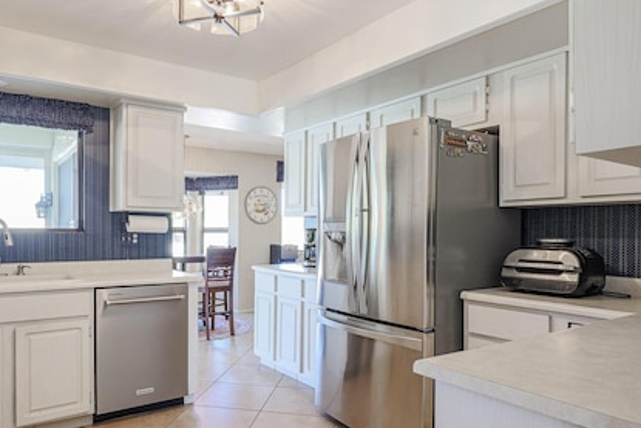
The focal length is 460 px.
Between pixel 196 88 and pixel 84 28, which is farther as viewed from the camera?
pixel 196 88

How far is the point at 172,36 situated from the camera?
2.75 m

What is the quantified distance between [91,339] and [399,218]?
6.29ft

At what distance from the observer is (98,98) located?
307cm

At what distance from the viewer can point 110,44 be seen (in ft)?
9.30

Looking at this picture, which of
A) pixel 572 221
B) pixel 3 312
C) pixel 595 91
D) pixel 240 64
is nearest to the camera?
pixel 595 91

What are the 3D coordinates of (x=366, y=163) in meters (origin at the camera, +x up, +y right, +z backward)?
(0.29, 0.25, -2.64)

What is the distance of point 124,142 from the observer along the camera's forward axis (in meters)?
3.08

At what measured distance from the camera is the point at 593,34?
0.70m

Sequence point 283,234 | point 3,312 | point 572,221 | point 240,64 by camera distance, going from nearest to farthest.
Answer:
1. point 3,312
2. point 572,221
3. point 240,64
4. point 283,234

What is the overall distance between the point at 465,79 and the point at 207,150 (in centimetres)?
413

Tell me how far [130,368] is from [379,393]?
1512 millimetres

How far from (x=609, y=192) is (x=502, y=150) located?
0.58m

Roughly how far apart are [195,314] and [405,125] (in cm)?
182

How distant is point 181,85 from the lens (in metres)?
3.25

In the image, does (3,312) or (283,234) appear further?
(283,234)

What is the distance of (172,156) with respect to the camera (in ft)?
10.8

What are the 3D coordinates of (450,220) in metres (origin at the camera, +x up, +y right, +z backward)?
(-0.03, 0.66, -2.47)

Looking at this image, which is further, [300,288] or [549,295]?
[300,288]

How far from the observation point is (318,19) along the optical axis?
2644 mm

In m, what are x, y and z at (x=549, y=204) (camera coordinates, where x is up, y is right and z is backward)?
(0.05, 1.21, -2.62)

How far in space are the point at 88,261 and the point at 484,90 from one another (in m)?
2.84

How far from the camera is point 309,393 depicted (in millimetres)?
3330
